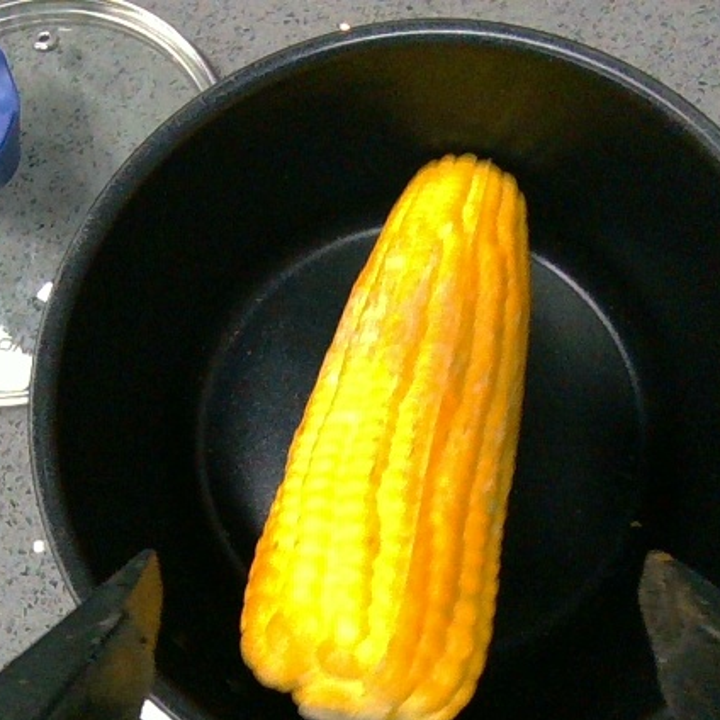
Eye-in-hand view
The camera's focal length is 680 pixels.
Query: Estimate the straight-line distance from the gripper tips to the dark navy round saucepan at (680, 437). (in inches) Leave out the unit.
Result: 5.3
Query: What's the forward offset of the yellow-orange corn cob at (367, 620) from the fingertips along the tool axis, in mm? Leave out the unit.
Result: 26
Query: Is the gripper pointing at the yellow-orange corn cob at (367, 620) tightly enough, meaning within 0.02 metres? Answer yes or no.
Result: No.
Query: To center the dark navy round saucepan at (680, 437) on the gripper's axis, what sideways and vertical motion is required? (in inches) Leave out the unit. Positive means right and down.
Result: 3.7, 1.3
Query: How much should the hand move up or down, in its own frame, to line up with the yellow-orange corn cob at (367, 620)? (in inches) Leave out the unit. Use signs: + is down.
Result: 1.5
